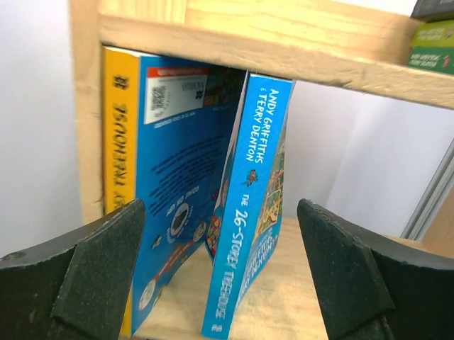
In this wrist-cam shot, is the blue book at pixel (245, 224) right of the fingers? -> yes
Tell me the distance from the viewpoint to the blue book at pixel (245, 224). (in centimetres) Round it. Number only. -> 17
